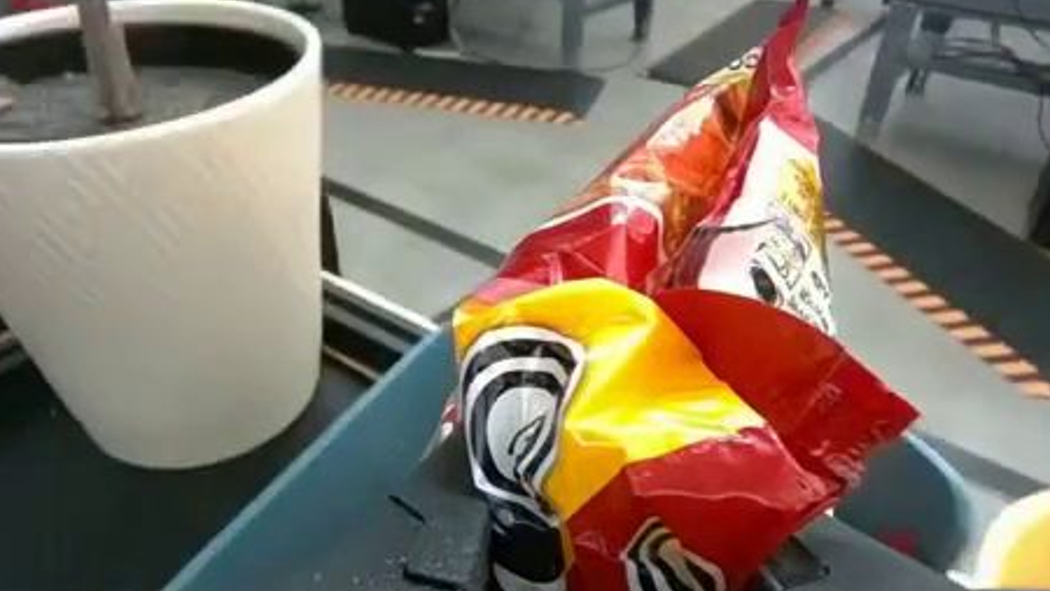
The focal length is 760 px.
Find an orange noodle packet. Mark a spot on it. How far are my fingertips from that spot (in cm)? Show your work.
Where the fingertips would meet: at (584, 441), depth ≈ 10.9 cm
Orange noodle packet: at (673, 419), depth ≈ 7.2 cm
Ahead = object depth - fingertip depth = 7.2 - 10.9 = -3.7 cm
Right of the fingertips ≈ 0.5 cm
Down from the fingertips ≈ -0.8 cm
Distance = √(ahead² + right² + down²) = √((-3.7)² + 0.5² + (-0.8)²) = 3.8 cm
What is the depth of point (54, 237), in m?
0.203
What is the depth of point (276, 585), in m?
0.175
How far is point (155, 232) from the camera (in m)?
0.210
